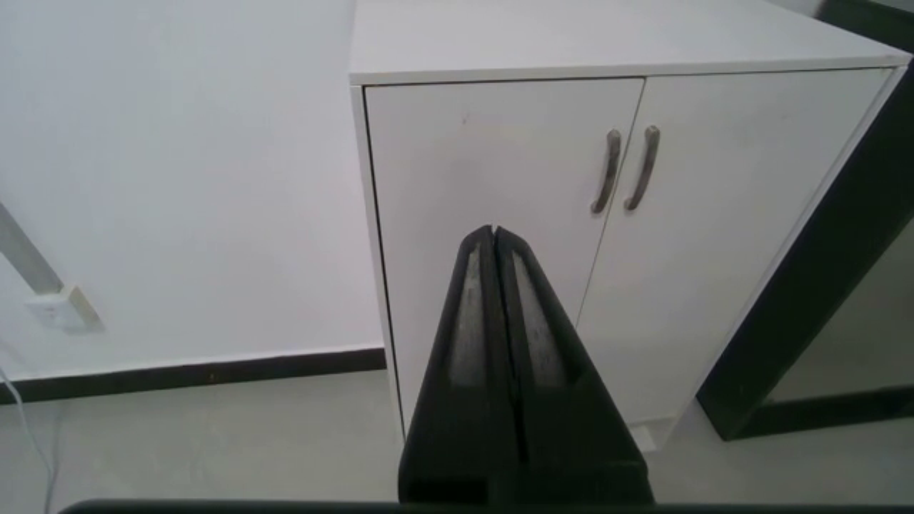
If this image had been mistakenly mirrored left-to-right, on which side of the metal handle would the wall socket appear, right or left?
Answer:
right
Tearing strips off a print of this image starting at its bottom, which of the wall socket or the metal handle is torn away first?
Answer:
the wall socket
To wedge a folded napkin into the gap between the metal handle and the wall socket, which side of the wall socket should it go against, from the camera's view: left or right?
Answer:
right
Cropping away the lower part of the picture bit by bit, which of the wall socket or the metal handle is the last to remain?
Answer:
the metal handle
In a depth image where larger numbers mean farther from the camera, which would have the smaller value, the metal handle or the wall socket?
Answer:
the metal handle
